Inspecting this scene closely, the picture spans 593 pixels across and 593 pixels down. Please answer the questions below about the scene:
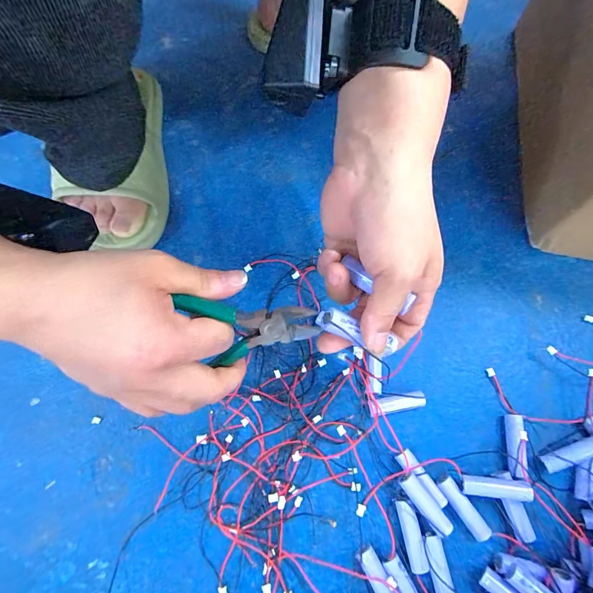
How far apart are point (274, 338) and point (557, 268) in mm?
343

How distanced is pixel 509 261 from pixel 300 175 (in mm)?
244

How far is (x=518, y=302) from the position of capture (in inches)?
14.20

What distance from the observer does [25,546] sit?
282 millimetres

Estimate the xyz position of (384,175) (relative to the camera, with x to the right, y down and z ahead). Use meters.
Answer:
(0.044, -0.061, 0.181)

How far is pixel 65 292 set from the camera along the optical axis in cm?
16.3

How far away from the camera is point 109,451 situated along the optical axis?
30.8 centimetres

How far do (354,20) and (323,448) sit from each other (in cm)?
29.7

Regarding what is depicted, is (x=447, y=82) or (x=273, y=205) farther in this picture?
(x=273, y=205)

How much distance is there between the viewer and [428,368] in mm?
332

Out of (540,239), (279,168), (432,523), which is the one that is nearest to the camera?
(432,523)

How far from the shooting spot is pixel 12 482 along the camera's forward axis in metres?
0.30

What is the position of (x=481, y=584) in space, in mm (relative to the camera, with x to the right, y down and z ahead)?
(139, 216, 270)

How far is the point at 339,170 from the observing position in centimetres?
20.0

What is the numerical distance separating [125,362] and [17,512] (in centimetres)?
23.5

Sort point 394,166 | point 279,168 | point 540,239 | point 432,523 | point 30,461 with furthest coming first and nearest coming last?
1. point 279,168
2. point 540,239
3. point 30,461
4. point 432,523
5. point 394,166

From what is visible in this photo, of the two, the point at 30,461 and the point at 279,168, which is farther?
the point at 279,168

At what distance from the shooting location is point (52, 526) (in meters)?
0.29

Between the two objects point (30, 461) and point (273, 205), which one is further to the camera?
point (273, 205)

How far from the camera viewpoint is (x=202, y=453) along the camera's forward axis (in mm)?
302

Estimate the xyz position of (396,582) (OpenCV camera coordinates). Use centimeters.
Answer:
(7.4, 21.2, 26.7)

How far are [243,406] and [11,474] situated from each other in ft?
0.66

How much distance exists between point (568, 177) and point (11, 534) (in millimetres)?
562
